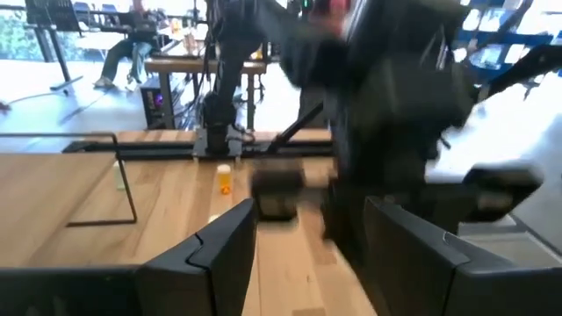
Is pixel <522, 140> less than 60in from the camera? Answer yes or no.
No
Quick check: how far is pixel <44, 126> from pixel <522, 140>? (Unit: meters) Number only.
5.097
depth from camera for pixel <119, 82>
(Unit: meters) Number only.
3.856
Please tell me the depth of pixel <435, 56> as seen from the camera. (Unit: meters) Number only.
0.181
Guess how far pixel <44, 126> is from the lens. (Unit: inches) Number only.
108.2
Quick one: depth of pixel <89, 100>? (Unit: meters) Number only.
3.410
